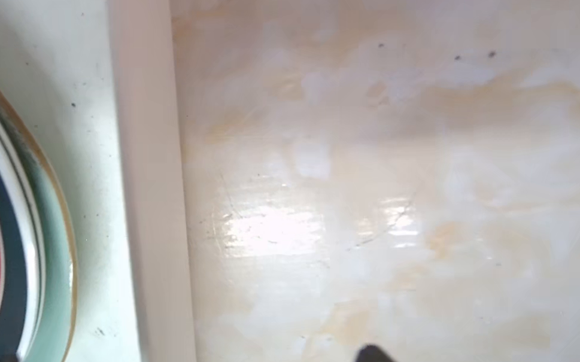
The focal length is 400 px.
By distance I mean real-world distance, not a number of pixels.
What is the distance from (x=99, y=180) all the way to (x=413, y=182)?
121 millimetres

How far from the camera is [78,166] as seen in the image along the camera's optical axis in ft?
0.492

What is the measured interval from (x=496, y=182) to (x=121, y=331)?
0.162 meters

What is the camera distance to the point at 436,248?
0.172m

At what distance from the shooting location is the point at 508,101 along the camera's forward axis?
0.507 ft

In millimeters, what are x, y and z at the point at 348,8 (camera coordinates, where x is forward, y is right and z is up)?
(139, 18, 55)

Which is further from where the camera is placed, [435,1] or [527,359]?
[527,359]

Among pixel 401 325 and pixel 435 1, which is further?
pixel 401 325

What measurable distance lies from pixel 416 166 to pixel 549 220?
0.161 feet

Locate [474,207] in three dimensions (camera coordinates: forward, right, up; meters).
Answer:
(0.167, 0.063, -0.008)

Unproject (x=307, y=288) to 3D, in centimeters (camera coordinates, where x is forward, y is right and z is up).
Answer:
(17.5, 0.5, -4.0)

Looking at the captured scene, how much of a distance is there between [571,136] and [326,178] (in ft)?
0.260

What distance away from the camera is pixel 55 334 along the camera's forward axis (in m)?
0.148

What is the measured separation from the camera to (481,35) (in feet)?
0.480

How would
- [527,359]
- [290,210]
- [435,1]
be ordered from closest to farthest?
1. [435,1]
2. [290,210]
3. [527,359]

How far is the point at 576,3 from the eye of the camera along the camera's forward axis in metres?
0.146

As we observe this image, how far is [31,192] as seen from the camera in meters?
0.124

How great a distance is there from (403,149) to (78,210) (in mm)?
130

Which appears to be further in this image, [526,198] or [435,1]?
[526,198]

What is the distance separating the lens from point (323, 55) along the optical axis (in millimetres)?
144

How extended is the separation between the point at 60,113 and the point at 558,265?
0.634 feet

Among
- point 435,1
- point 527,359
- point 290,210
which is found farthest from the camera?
point 527,359

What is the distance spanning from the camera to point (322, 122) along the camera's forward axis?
0.152 meters
